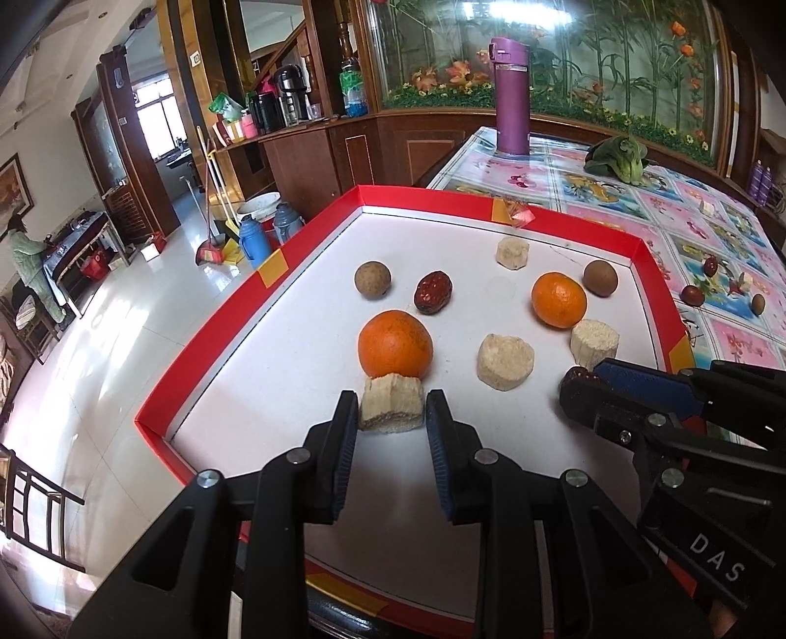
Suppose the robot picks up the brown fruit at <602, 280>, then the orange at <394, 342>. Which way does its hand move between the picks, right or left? left
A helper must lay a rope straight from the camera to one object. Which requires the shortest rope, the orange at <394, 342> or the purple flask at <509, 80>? the orange
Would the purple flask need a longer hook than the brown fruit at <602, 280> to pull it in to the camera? yes
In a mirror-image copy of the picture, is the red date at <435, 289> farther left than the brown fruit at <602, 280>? no
